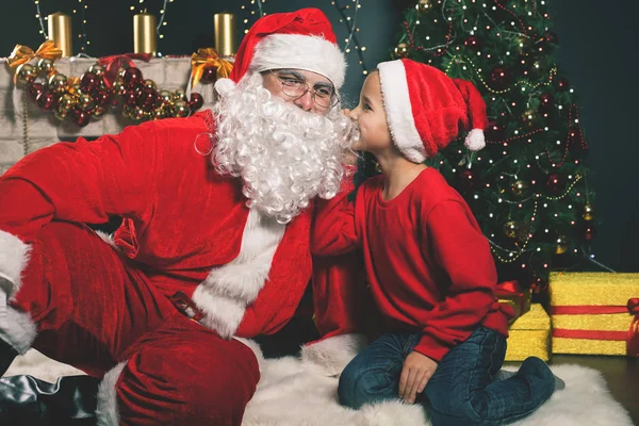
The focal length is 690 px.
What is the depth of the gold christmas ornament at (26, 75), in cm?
369.3
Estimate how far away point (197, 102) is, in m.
3.68
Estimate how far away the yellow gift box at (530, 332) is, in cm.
297.9
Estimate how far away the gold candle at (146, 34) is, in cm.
384.2
